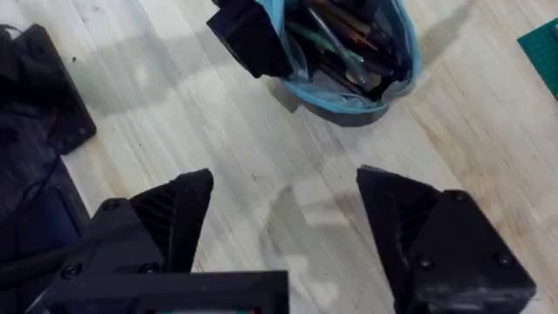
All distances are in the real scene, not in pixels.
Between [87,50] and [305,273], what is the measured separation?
451 millimetres

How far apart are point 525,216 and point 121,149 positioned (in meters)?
0.523

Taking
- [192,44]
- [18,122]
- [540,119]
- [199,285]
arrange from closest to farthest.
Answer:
[199,285] → [540,119] → [192,44] → [18,122]

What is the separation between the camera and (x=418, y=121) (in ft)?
1.278

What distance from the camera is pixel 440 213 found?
127 mm

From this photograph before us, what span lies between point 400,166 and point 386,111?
7.0 centimetres

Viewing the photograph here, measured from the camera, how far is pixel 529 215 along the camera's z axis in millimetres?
362

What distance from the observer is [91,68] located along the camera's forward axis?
18.72 inches

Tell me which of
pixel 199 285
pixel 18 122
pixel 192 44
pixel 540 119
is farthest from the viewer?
pixel 18 122

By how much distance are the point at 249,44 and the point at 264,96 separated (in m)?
0.166

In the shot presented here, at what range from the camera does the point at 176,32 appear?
454 mm

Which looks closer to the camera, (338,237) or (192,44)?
(338,237)

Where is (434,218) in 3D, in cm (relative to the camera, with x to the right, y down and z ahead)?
(5.9, 2.6, 12.5)

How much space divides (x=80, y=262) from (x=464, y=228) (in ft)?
0.456

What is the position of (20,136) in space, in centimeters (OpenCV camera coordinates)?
(-39.9, -2.4, 48.4)

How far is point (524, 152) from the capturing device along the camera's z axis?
367 millimetres

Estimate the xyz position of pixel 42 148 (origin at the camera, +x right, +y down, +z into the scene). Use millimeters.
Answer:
(-360, -6, 476)

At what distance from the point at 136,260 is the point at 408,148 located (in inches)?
13.73

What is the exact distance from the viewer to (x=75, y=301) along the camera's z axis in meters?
0.093

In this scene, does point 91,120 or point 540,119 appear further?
point 91,120

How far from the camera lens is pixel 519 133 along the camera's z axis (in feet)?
1.211

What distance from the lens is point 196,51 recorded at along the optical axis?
1.467ft

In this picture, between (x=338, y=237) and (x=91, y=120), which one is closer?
(x=338, y=237)
